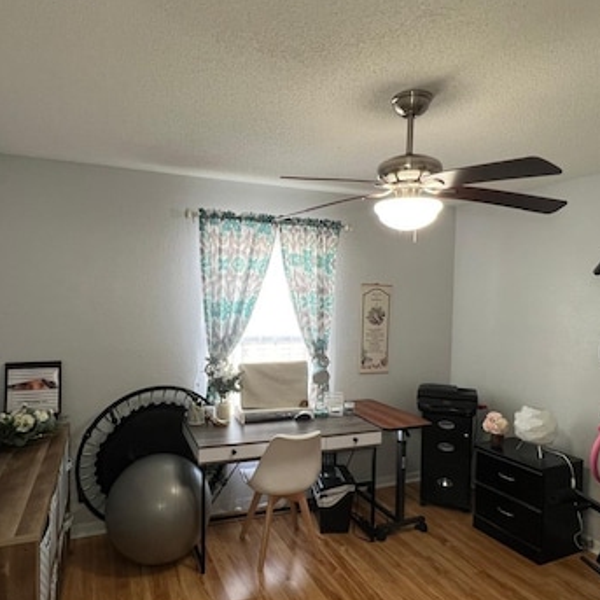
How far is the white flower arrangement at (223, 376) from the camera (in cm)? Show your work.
Endpoints: (217, 358), (217, 399)
Actual span ≈ 29.8 cm
Span in the image = 399 - 358 = 41 px
Focal length ≈ 420 px
Distance = focal length × actual span / span in the image = 420 × 29.8 / 41 = 305.3 cm
